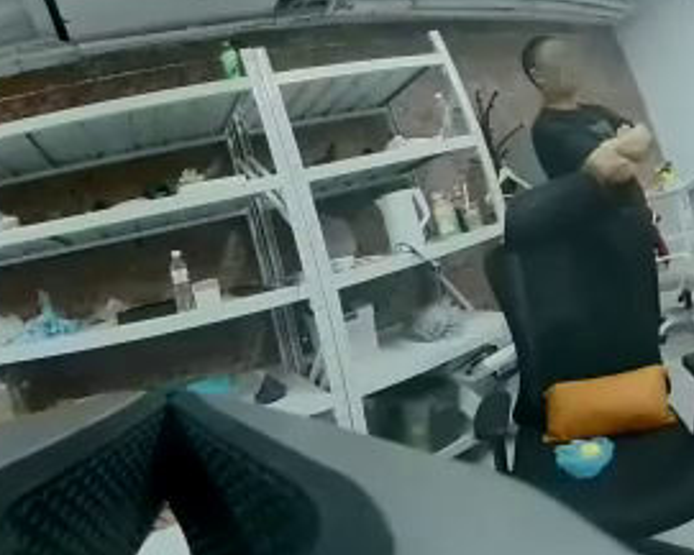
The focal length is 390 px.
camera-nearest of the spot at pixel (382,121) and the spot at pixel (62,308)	spot at pixel (62,308)
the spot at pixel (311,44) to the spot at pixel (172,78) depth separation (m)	0.35
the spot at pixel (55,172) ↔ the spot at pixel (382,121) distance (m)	1.86
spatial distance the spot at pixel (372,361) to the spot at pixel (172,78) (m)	1.75
